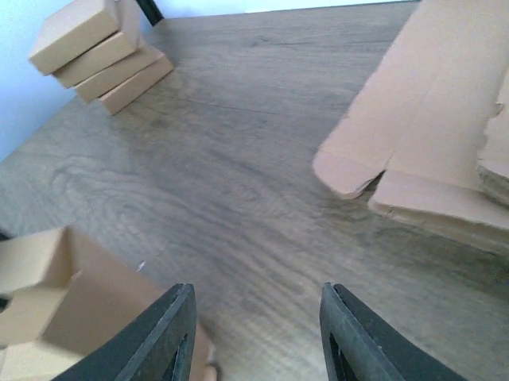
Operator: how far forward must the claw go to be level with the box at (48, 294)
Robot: 1.3 inches
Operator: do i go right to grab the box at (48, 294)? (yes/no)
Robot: No
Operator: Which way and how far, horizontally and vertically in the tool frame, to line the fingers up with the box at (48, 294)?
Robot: 3.7 inches to the left; 1.2 inches down
